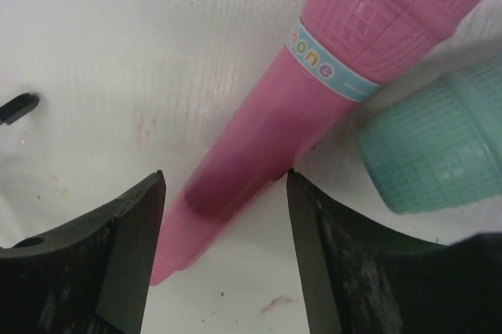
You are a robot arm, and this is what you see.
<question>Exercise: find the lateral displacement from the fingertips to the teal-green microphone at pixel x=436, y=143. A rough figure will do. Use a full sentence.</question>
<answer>The TCP must translate sideways to align with the teal-green microphone at pixel x=436, y=143, by 7 cm right.</answer>
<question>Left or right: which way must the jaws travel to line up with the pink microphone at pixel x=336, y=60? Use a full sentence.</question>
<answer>Compared with the jaws, the pink microphone at pixel x=336, y=60 is off to the right.</answer>
